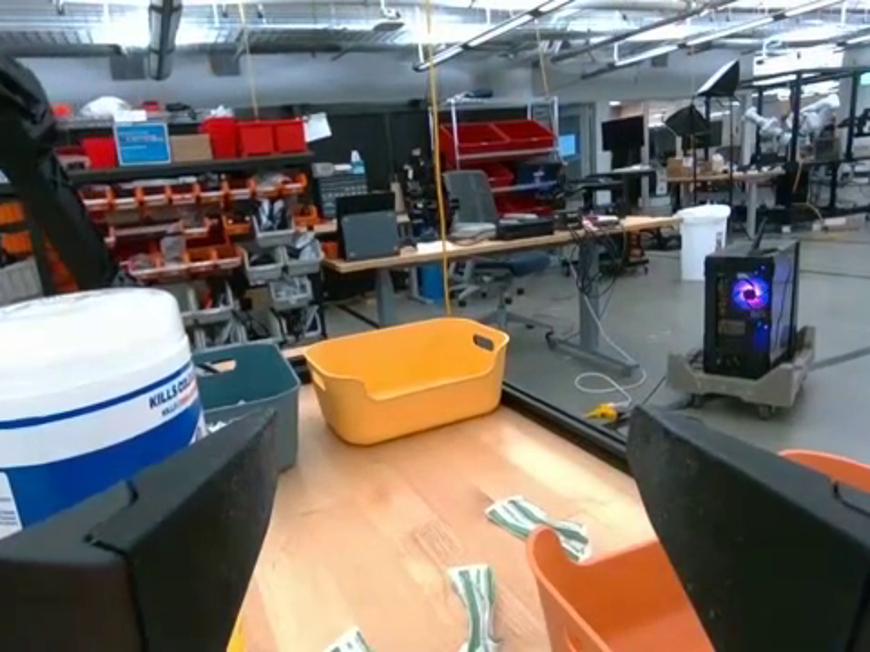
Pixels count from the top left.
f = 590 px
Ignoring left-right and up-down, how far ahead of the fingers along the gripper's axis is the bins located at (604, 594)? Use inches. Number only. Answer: 5.5
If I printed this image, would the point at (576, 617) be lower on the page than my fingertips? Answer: yes
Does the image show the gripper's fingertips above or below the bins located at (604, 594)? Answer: above
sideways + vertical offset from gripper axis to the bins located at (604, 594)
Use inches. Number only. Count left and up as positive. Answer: -3.8, -7.1
